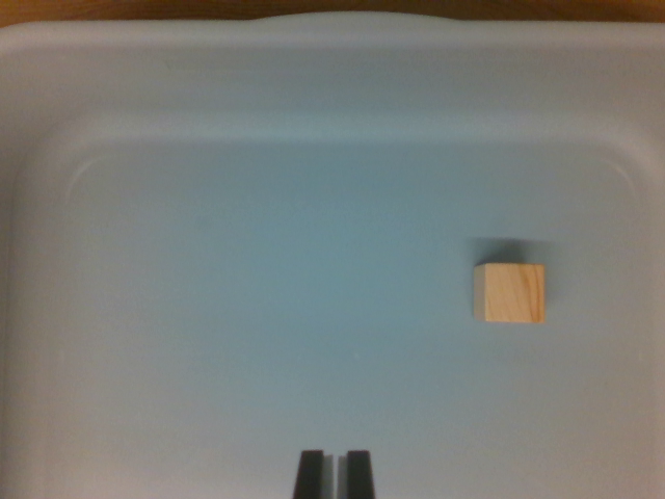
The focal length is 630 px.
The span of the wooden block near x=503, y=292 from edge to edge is 5.3 centimeters.
